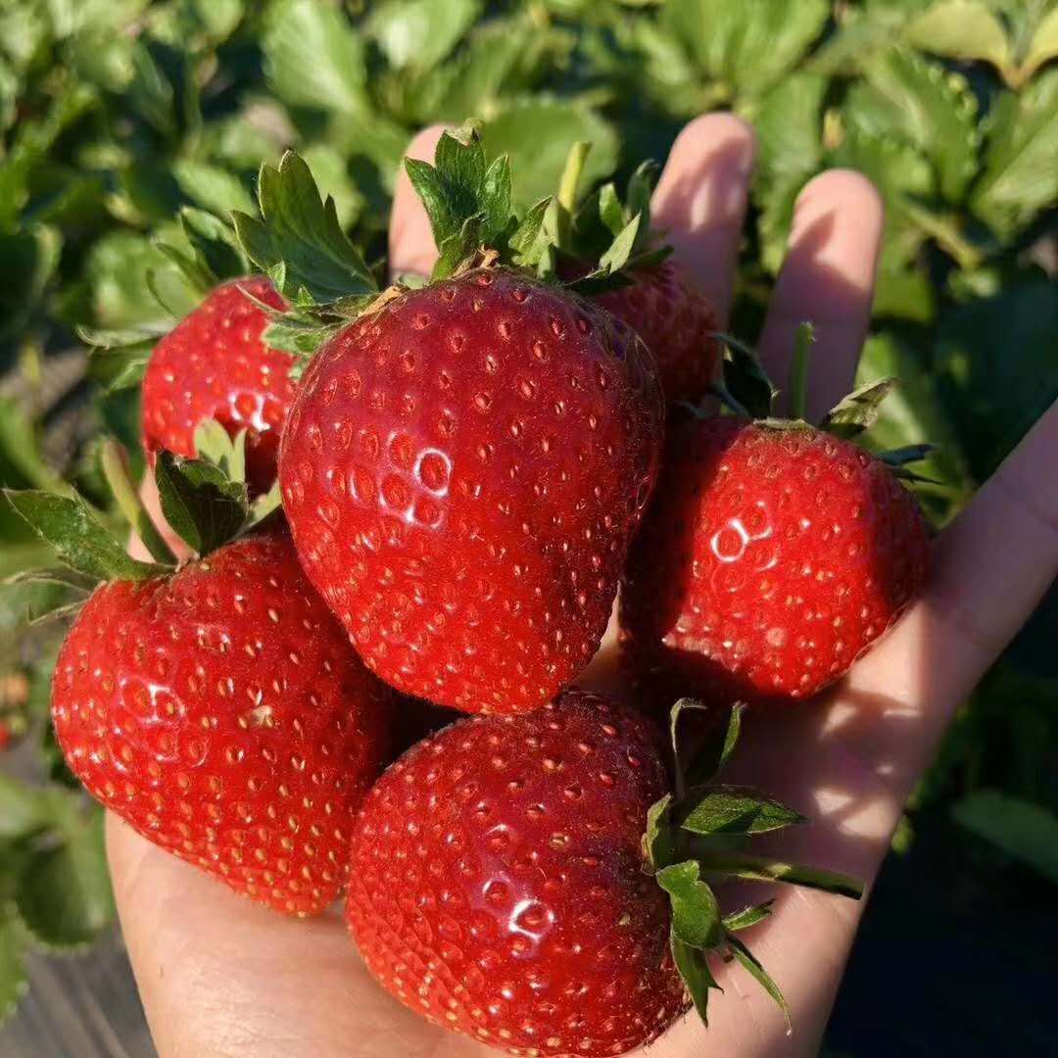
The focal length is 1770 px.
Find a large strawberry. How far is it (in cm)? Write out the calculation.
Location: (470, 462)
Opposite edges: (465, 145), (474, 708)
Span in pixels = √((474 − 465)² + (708 − 145)²) = 563 px
True span ≈ 6.6 cm
Depth = focal length × true span ÷ span in pixels = 1770 × 6.6 ÷ 563 = 20.7 cm
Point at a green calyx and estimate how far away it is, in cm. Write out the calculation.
Location: (719, 854)
Opposite edges: (697, 701), (706, 1022)
Span in pixels = √((706 − 697)² + (1022 − 701)²) = 321 px
True span ≈ 3.8 cm
Depth = focal length × true span ÷ span in pixels = 1770 × 3.8 ÷ 321 = 21.0 cm
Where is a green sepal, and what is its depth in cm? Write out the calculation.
Location: (302, 238)
Opposite edges: (261, 170), (342, 299)
Span in pixels = √((342 − 261)² + (299 − 170)²) = 152 px
True span ≈ 1.9 cm
Depth = focal length × true span ÷ span in pixels = 1770 × 1.9 ÷ 152 = 22.1 cm
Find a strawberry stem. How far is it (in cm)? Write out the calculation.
Location: (132, 503)
Opposite edges: (103, 444), (164, 564)
Span in pixels = √((164 − 103)² + (564 − 444)²) = 135 px
True span ≈ 1.7 cm
Depth = focal length × true span ÷ span in pixels = 1770 × 1.7 ÷ 135 = 22.3 cm
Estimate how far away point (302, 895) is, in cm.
23.5
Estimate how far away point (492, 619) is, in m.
0.209
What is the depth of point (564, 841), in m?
0.208
